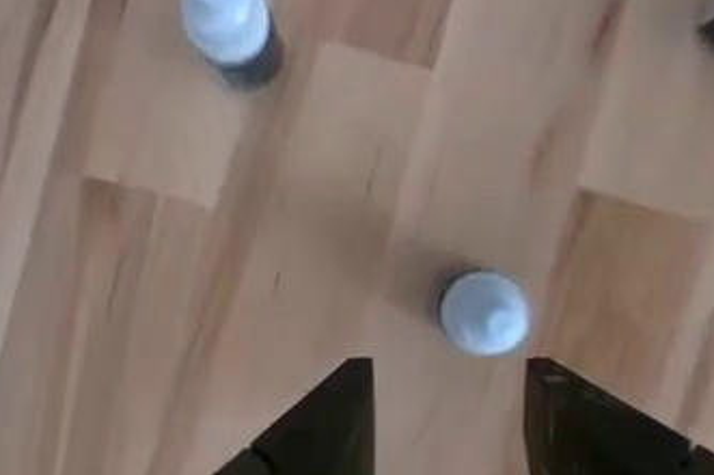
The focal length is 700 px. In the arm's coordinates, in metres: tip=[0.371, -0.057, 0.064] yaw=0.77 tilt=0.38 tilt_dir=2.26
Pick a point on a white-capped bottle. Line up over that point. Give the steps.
White-capped bottle: pixel (484, 314)
Spot straight below the gripper: (420, 341)
Gap right in the picture ≈ 0.010 m
Gap up in the picture ≈ 0.009 m
Picture right, in the arm's axes = (cos(yaw), sin(yaw)) = (cos(0.77), sin(0.77)) = (0.718, 0.696)
Picture up, in the arm's axes = (-sin(yaw), cos(yaw)) = (-0.696, 0.718)
Move = gap right × picture right + gap up × picture up = 0.010 × (0.718, 0.696) + 0.009 × (-0.696, 0.718) = (0.001, 0.013) m
Goal = tip + move = (0.371, -0.057) + (0.001, 0.013) = (0.372, -0.044) m
Distance to move = √(0.001² + 0.013²) = 0.013 m
Lined up before moving (within 0.02 m)? 0.013 < 0.02, so yes
